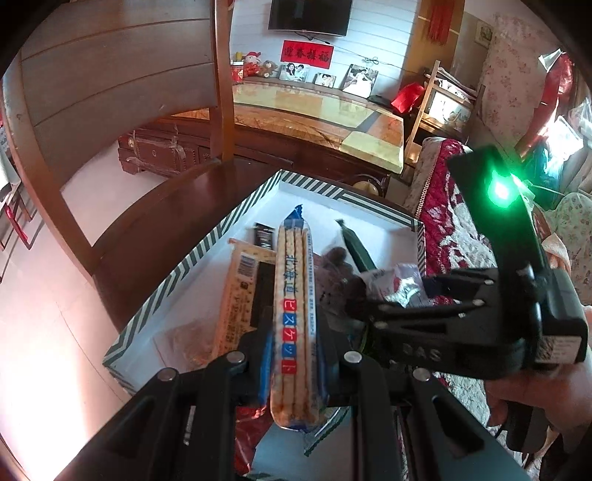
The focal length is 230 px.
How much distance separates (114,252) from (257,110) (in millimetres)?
614

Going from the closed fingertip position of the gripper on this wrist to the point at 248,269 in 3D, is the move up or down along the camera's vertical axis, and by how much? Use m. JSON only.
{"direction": "up", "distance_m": 0.024}

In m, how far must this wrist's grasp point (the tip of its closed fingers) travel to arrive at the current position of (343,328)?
0.064

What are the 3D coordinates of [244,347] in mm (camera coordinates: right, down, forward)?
(-20, 38, 87)

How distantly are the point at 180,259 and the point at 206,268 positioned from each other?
0.143ft

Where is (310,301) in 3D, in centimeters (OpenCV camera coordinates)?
(0.8, 2.2, 10.7)

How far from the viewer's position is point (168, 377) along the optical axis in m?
0.062

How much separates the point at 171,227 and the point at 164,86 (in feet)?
0.697

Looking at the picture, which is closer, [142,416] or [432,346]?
[142,416]

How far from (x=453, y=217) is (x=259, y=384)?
1.720 ft

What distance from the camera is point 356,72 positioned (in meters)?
1.371

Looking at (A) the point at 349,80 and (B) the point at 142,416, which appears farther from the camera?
(A) the point at 349,80

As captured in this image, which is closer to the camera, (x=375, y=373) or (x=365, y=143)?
(x=375, y=373)

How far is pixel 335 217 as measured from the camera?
0.312 metres

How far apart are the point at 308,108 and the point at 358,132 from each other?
251mm

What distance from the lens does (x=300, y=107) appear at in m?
0.707

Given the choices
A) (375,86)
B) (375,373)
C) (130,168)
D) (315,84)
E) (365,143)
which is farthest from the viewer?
(315,84)

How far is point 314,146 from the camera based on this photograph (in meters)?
0.553

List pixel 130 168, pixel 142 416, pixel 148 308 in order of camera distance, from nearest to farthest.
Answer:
pixel 142 416
pixel 148 308
pixel 130 168

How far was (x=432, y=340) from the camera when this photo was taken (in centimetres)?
8.3

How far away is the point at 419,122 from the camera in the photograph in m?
1.081

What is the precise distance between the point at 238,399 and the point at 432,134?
1.599 m

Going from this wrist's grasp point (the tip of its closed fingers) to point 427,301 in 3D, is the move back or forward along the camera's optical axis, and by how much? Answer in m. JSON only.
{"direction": "forward", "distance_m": 0.032}

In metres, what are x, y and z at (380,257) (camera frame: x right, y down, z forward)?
(0.112, 0.002, 0.273)

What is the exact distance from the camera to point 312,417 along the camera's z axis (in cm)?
7.6

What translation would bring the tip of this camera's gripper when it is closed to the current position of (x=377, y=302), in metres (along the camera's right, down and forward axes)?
(0.059, -0.002, 0.017)

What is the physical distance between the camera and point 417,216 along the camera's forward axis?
0.408 m
